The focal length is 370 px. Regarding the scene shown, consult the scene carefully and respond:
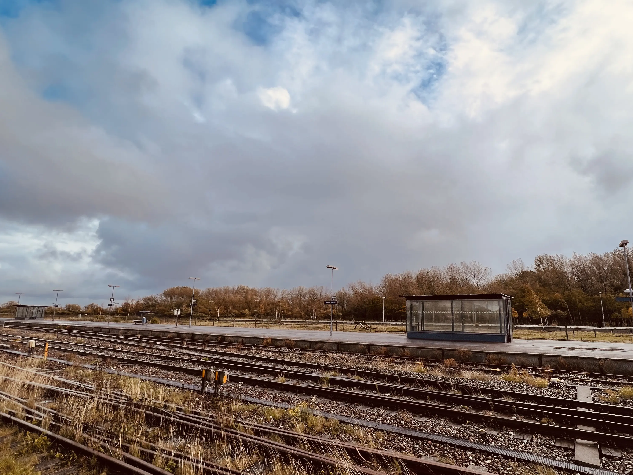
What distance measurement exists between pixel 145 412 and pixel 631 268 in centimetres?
8724

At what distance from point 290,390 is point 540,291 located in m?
64.4

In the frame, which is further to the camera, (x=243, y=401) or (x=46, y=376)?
(x=46, y=376)

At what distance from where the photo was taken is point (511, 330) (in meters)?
26.7

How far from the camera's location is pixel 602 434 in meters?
7.27

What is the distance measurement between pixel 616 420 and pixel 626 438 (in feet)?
5.20

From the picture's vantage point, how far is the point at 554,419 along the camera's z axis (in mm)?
8877

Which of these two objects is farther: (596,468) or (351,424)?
(351,424)

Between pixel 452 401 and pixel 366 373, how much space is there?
466 cm

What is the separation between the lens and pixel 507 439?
7.51 meters

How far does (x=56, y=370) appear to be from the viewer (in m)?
16.6

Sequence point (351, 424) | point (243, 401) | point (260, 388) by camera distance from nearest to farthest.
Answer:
point (351, 424), point (243, 401), point (260, 388)

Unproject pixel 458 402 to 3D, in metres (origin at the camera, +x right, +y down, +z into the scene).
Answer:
(4.31, 4.99, 10.54)

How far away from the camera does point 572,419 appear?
8746 millimetres

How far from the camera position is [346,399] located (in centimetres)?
1095

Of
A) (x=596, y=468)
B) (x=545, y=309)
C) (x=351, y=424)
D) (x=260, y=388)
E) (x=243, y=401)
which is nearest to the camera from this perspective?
(x=596, y=468)

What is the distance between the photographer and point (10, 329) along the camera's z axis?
1809 inches

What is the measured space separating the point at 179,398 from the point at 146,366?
7688mm

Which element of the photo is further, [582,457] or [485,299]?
[485,299]

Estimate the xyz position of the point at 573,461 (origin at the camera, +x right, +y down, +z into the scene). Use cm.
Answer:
(485, 425, 634)

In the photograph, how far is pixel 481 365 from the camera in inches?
697

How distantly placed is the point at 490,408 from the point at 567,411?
197 cm

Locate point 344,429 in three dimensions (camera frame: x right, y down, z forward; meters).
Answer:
(0.68, 4.40, 8.28)
